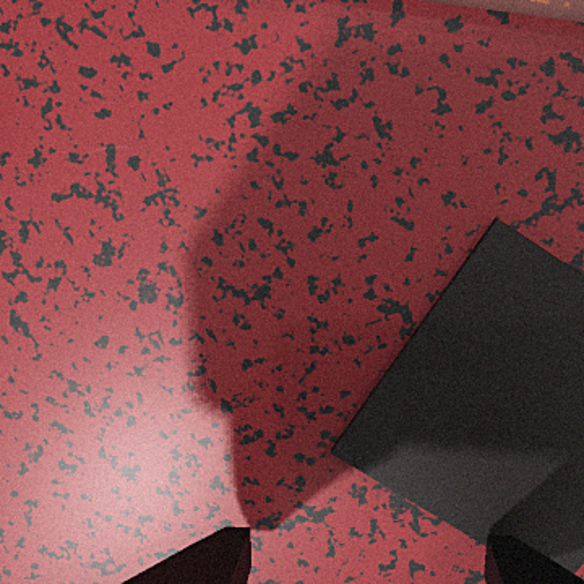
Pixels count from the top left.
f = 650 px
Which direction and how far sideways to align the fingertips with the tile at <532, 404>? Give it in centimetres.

right by 2.9 cm

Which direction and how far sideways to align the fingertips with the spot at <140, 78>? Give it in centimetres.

left by 3.7 cm

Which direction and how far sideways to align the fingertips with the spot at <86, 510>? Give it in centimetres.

left by 5.7 cm

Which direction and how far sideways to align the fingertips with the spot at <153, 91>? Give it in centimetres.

left by 3.5 cm

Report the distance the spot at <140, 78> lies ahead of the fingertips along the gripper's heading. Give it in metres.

0.005 m

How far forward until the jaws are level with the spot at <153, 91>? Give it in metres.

0.005 m

